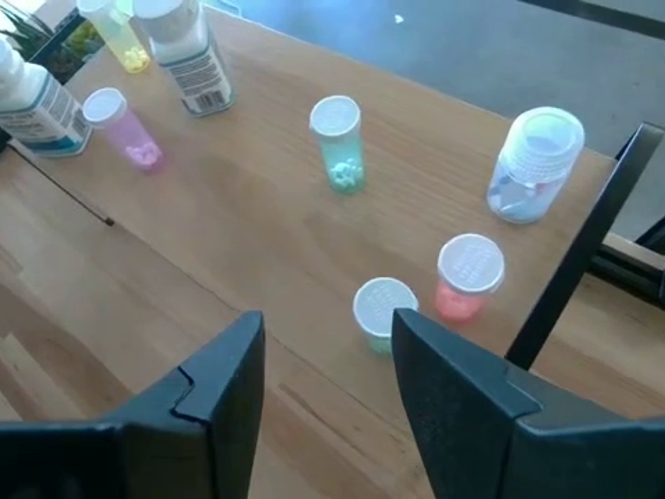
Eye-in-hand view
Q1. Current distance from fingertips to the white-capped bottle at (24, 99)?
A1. About 29 cm.

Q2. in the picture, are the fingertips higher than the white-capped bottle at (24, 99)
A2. No.

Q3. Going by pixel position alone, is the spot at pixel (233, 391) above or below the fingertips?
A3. Below.

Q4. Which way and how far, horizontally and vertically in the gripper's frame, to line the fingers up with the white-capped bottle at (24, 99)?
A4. Left by 19 cm, then up by 5 cm.

